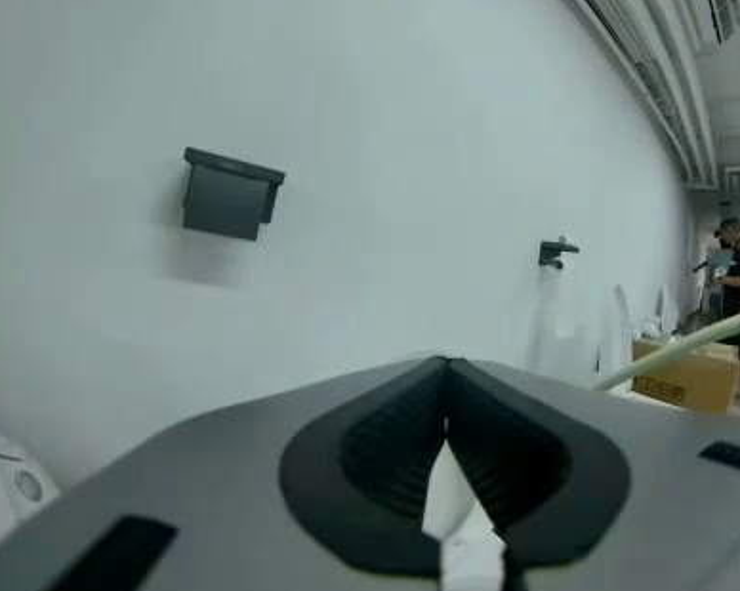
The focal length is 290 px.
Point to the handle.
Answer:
[683, 347]

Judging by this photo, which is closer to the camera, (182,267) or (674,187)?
(182,267)

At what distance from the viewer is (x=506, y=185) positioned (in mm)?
836

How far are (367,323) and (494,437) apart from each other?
25.90 inches

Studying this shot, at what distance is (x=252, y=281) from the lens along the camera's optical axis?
0.610 metres

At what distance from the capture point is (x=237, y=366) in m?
0.638

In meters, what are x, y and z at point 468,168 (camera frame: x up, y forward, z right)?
(0.372, 0.757, 0.284)

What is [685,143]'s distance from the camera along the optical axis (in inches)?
65.68

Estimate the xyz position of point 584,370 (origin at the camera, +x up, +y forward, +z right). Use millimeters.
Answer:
(-495, 1373, 1171)

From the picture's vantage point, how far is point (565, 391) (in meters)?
0.073

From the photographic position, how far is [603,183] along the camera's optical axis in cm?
114.8

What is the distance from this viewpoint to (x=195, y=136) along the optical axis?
1.602 ft

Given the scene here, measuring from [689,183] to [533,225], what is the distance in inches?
170.31

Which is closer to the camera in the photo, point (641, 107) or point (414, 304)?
point (414, 304)

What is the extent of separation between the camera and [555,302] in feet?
3.594

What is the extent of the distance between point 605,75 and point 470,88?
4.422ft

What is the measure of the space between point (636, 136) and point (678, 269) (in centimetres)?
252.5

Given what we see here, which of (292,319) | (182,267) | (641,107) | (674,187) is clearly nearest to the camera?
(182,267)
